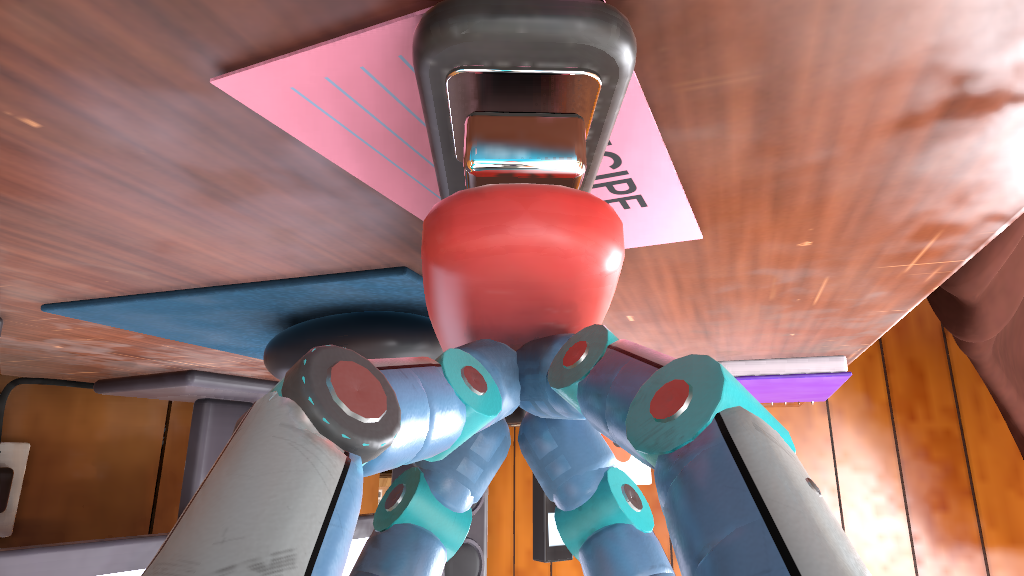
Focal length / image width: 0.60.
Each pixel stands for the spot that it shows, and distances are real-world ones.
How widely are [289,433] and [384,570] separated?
5.3 cm

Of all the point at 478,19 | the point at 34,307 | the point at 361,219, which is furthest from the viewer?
the point at 34,307

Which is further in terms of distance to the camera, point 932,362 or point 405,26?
point 932,362

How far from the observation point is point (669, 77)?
122 millimetres

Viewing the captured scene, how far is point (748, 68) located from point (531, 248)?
0.063 meters

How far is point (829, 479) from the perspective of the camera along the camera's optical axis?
1.424 meters

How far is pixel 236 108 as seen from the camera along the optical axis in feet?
0.438

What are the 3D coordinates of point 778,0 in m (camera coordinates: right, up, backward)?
(0.043, 0.047, -0.101)

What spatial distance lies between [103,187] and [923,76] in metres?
0.201

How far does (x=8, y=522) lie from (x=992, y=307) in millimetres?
975

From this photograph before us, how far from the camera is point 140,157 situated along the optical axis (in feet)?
0.510

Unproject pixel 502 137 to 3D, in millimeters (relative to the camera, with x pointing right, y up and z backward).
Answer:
(-1, 23, -95)

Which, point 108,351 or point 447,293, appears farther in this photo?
point 108,351

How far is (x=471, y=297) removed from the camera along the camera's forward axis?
10.1 centimetres

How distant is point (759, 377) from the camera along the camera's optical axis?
44.3 cm

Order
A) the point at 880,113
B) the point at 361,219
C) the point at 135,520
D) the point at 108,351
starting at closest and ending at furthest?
1. the point at 880,113
2. the point at 361,219
3. the point at 108,351
4. the point at 135,520

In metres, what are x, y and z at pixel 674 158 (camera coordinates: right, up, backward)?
(0.040, 0.032, -0.154)

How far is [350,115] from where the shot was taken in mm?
132

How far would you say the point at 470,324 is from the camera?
112 mm

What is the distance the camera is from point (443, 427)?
0.293 feet

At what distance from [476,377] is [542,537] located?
0.732 m

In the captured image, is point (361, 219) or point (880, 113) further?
point (361, 219)
